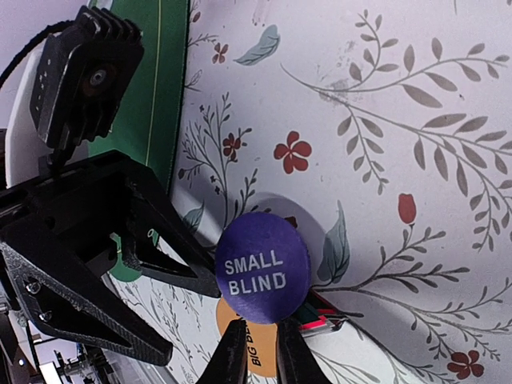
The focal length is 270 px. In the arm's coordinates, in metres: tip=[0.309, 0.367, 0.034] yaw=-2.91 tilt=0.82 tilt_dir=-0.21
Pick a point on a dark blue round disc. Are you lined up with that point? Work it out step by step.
Dark blue round disc: pixel (262, 258)
Spot straight below the gripper: (300, 304)
Error right in the image ≈ -0.009 m
Error up in the image ≈ 0.024 m
Image right, in the arm's axes = (cos(yaw), sin(yaw)) = (cos(-2.91), sin(-2.91)) = (-0.973, -0.230)
Image up, in the arm's axes = (-sin(yaw), cos(yaw)) = (0.230, -0.973)
Move = error right × image right + error up × image up = -0.009 × (-0.973, -0.230) + 0.024 × (0.230, -0.973) = (0.014, -0.021) m
Target = tip + move = (0.309, 0.367) + (0.014, -0.021) = (0.323, 0.346) m
Length of the move = √(0.014² + (-0.021)²) = 0.025 m
Lined up (within 0.02 m)? 0.025 ≥ 0.02, so no
